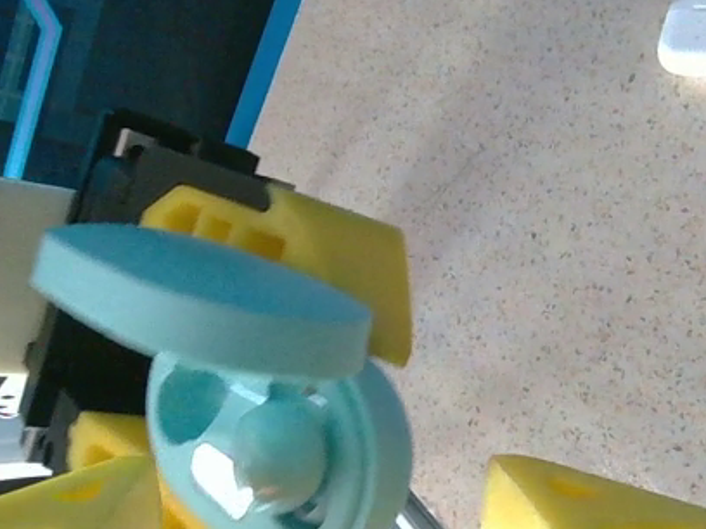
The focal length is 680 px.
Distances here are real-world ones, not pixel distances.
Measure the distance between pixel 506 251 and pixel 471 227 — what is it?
0.113 feet

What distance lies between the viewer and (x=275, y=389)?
10.8 cm

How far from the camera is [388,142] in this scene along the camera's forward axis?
21.35 inches

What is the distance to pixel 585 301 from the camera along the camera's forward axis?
39.0 cm

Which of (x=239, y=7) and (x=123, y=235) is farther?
(x=239, y=7)

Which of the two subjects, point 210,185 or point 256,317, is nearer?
point 256,317

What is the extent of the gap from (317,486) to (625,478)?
11.86 inches

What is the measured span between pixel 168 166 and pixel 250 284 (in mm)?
56

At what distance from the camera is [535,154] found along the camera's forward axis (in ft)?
1.409

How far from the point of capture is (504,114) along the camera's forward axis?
454 millimetres

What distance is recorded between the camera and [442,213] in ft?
1.592

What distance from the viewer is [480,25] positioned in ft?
1.582

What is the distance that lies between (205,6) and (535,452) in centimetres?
56.1

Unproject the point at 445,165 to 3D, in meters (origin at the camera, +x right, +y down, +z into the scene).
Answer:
(0.066, -0.072, 0.489)

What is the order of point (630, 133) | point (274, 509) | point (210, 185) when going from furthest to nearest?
point (630, 133)
point (210, 185)
point (274, 509)

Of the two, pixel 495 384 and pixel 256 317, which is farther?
pixel 495 384

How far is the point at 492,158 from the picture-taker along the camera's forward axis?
0.457m

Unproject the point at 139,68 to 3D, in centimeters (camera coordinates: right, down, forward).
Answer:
(-22.8, -21.0, 70.3)

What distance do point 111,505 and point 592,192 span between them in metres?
0.366

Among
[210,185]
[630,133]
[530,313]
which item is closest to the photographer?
[210,185]

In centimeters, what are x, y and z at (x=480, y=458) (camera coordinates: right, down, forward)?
(7.8, 12.0, 43.1)

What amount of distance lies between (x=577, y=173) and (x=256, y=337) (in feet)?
1.157

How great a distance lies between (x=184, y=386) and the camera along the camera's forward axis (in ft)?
0.423
